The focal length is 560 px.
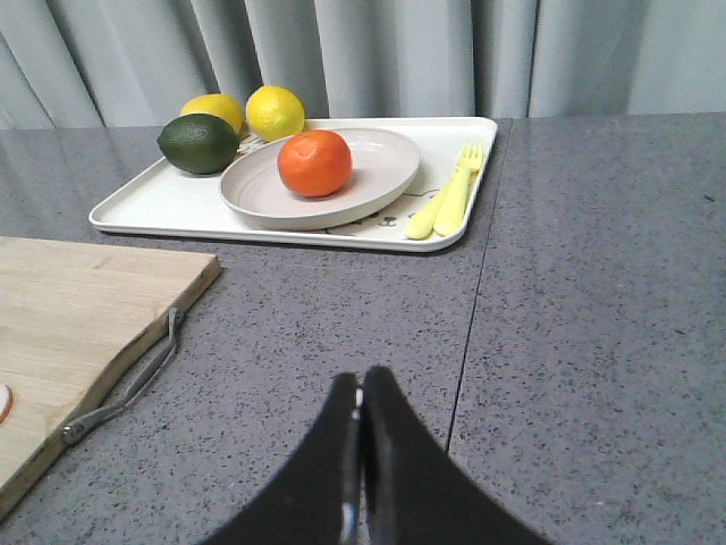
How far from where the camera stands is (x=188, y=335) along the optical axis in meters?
0.404

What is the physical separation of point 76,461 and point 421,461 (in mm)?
311

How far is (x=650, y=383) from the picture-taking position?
1.034ft

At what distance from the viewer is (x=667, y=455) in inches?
10.90

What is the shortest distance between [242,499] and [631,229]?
13.57 inches

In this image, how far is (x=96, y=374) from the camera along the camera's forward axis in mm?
358

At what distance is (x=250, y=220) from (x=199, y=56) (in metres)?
0.357

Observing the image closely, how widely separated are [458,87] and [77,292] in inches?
18.36

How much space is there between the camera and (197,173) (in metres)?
0.629

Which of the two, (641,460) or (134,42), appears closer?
(641,460)

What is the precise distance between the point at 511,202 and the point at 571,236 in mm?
72

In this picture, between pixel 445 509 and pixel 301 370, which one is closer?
pixel 445 509

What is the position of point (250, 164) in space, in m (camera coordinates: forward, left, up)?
(0.594, 0.116, 0.101)

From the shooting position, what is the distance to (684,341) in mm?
337

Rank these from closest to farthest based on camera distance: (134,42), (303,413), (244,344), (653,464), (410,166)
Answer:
1. (653,464)
2. (303,413)
3. (244,344)
4. (410,166)
5. (134,42)

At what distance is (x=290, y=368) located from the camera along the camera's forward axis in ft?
1.189

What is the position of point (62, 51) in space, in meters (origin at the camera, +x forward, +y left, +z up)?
(0.795, 0.418, 0.293)

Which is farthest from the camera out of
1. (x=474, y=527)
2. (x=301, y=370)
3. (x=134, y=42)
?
(x=134, y=42)

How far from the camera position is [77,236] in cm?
55.7

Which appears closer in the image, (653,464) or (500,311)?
(653,464)

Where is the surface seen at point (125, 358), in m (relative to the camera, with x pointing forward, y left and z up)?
(0.377, 0.157, -0.066)

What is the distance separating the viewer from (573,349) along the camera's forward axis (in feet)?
1.129

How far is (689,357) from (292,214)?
0.338m
